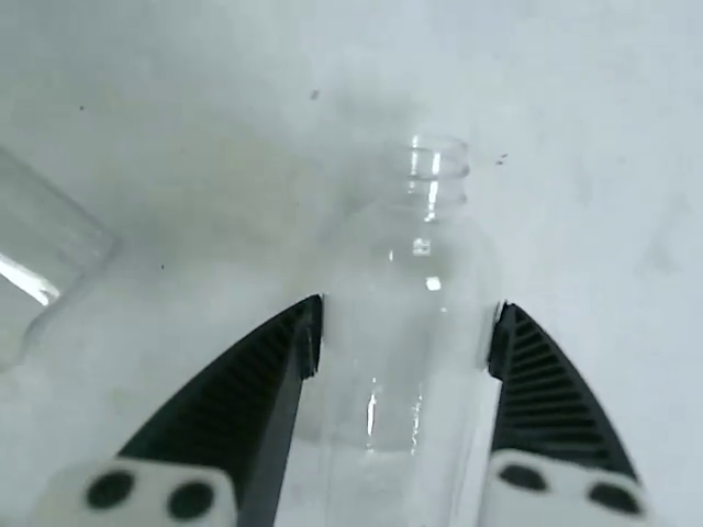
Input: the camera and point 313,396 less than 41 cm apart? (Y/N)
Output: Y
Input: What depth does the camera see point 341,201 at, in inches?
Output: Depth: 5.9 in.
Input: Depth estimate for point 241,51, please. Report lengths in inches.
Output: Depth: 5.4 in.
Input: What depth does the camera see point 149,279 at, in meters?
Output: 0.157 m or so.
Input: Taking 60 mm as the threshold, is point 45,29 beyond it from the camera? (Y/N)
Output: Y
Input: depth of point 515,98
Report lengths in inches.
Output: The depth is 5.6 in.
